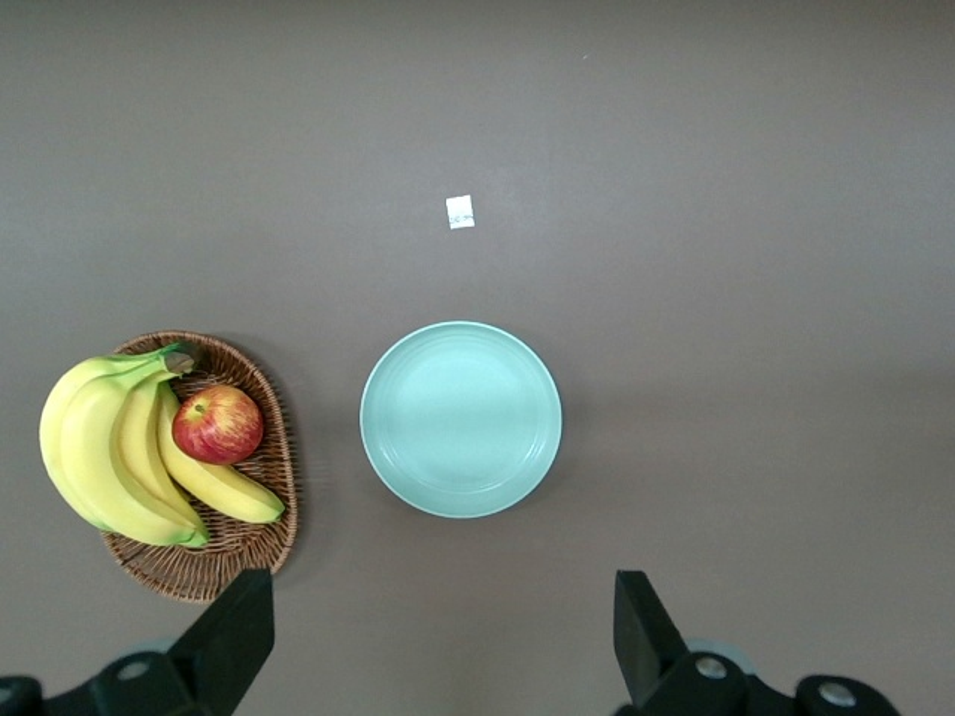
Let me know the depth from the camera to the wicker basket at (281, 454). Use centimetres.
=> 57.9 centimetres
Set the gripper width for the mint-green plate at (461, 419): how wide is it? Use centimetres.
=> 19.8 centimetres
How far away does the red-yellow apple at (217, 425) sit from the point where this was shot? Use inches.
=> 20.5 inches
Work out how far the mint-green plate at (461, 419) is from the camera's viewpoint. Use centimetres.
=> 58.8 centimetres
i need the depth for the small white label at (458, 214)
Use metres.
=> 0.564 metres
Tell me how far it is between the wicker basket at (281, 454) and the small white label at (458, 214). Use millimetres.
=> 297 millimetres
